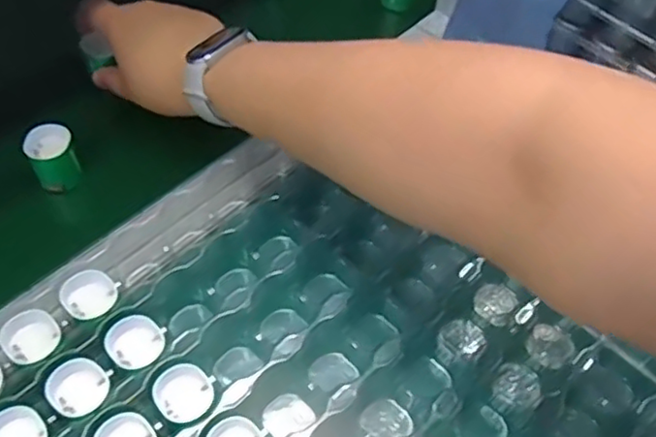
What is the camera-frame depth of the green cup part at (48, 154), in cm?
43.7
